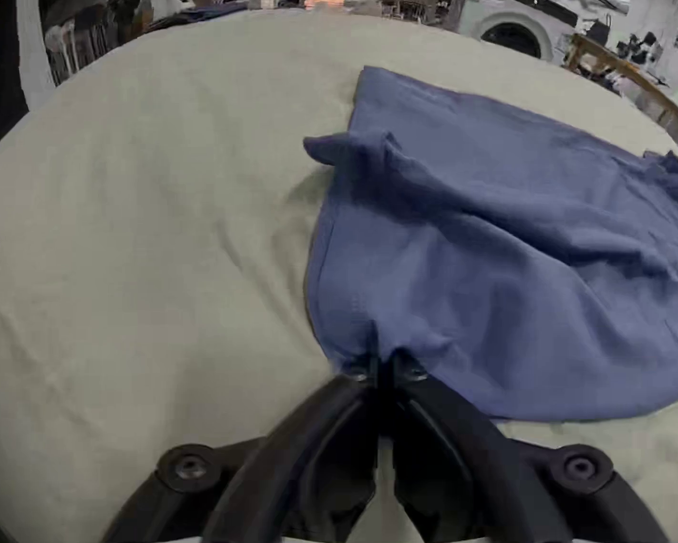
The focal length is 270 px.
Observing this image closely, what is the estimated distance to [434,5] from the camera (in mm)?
875

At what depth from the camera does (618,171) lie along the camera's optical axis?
182mm

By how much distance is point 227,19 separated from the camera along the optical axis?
46.2 cm

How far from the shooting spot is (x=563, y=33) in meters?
0.62

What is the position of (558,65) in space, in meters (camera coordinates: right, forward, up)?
(1.089, 0.780, 1.037)

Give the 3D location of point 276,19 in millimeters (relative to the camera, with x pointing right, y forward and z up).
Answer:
(-173, 434, 562)

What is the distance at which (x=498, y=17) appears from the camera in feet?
2.33

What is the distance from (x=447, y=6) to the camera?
838 mm

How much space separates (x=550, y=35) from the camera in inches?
26.23

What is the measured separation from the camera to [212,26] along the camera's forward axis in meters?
0.41

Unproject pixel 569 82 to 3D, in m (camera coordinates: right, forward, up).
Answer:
(0.583, 0.402, 0.480)

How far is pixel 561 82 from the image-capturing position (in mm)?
376
